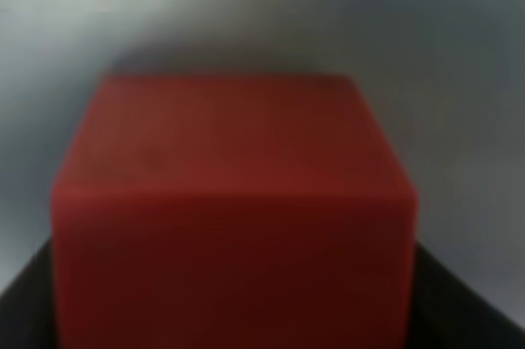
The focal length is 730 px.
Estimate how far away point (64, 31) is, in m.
0.12
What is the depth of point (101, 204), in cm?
8.9
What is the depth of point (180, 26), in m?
0.12
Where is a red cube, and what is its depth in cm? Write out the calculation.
Location: (231, 200)
Endpoints: (52, 215), (415, 215)
Size in pixels = 415 − 52 = 363 px
Physical size ≈ 4.4 cm
Distance from the camera = focal length × physical size / size in pixels = 730 × 4.4 / 363 = 8.8 cm
